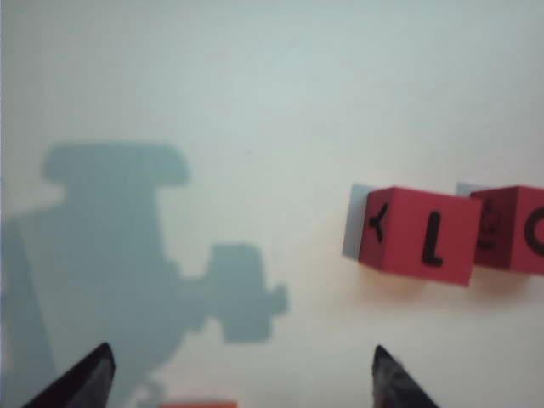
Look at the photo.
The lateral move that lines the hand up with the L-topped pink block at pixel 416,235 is 0.084 m right.
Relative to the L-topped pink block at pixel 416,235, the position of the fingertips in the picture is lower.
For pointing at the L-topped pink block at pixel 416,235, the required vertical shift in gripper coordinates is down.
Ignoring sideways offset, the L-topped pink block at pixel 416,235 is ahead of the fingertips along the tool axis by 0.114 m.
